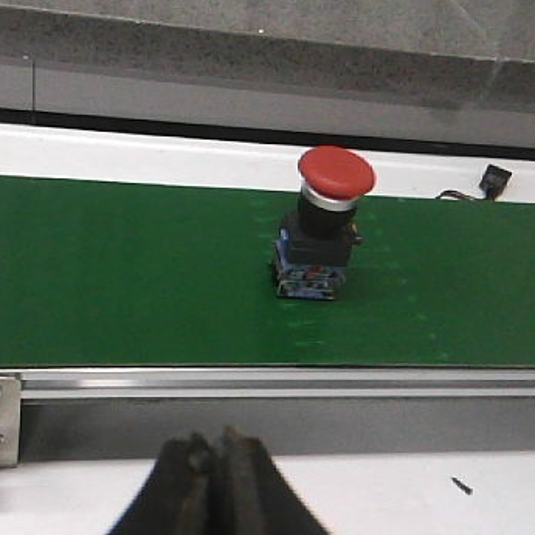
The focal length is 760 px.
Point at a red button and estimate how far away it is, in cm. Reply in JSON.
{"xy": [338, 174], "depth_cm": 36.0}
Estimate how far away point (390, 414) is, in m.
0.452
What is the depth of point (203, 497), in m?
0.103
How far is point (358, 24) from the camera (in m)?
0.629
